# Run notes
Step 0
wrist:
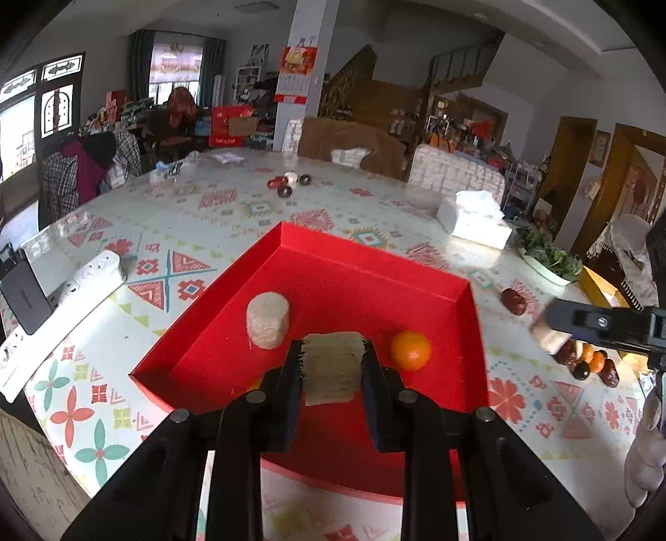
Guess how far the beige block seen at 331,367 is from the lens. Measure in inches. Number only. 4.1
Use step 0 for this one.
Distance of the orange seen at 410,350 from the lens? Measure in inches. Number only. 7.2
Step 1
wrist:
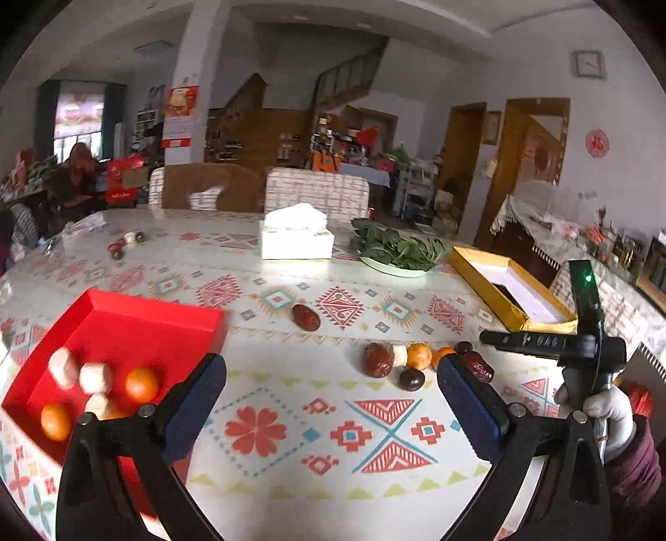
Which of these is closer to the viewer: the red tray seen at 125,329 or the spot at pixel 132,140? red tray seen at 125,329
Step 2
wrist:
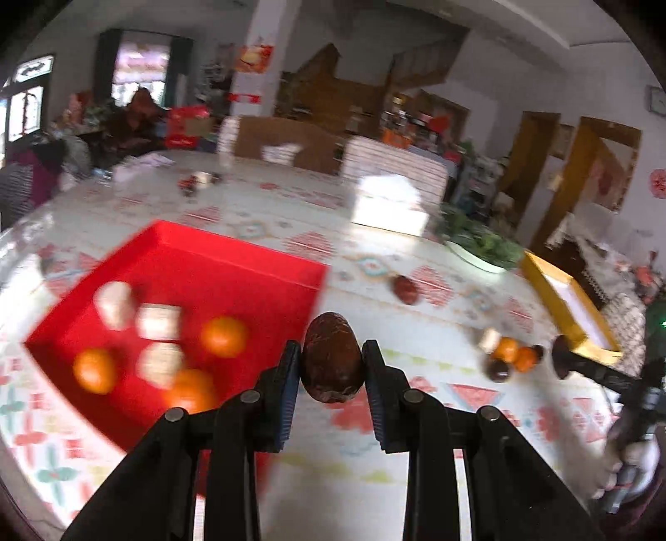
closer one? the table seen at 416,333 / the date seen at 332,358 date
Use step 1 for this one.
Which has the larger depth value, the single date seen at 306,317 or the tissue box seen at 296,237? tissue box
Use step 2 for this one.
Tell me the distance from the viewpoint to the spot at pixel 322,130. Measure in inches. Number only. 32.7
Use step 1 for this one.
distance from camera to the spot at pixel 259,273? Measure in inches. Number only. 16.7
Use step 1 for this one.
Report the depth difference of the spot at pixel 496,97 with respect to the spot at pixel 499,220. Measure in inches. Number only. 14.5
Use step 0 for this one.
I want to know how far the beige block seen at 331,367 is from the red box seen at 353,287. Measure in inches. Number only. 6.6
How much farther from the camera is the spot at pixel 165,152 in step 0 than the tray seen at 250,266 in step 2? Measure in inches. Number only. 78.5
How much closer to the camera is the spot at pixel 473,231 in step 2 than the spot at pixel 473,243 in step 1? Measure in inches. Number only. 89.8
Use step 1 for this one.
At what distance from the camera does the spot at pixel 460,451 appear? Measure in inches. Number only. 7.2
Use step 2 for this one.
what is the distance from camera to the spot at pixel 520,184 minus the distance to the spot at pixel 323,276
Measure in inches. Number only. 93.6
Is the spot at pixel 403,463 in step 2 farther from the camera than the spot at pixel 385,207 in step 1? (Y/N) N.
